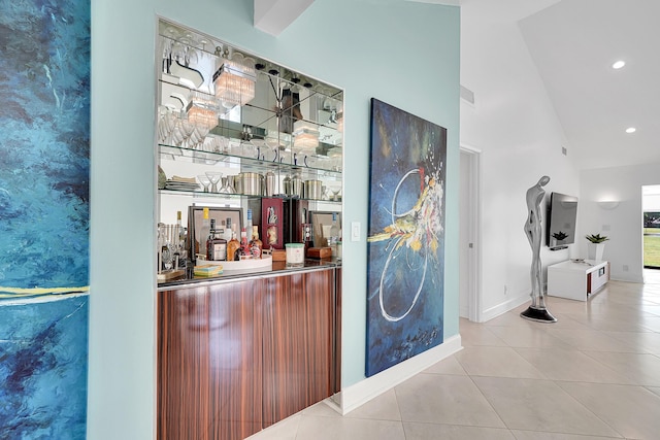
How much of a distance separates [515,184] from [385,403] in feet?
12.7

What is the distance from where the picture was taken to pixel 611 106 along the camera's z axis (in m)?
5.21

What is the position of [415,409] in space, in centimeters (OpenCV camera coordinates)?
(58, 130, 198)

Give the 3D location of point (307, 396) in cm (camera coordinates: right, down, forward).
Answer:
(-14, 111, 182)

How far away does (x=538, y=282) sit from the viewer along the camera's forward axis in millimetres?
3945

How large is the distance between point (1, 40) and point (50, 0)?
9.1 inches

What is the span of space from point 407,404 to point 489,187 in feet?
9.77

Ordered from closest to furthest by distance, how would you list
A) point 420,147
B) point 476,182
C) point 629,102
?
1. point 420,147
2. point 476,182
3. point 629,102

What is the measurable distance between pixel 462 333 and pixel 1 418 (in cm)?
364

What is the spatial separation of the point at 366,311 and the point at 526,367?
1.72m

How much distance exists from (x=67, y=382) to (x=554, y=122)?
24.7 feet

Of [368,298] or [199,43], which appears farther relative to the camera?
[368,298]

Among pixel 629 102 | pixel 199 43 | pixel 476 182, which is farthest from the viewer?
pixel 629 102

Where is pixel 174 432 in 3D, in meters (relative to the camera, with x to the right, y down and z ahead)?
(-0.71, 0.97, 1.32)

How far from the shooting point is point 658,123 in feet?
17.0

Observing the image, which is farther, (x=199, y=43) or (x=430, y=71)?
(x=430, y=71)

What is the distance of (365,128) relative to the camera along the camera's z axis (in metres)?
2.03

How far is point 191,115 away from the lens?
1521mm

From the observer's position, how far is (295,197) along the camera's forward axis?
6.66ft

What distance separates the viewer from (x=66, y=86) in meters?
1.11

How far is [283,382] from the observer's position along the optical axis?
1.69 metres

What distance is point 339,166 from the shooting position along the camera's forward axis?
6.33ft

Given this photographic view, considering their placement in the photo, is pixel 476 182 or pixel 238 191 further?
pixel 476 182
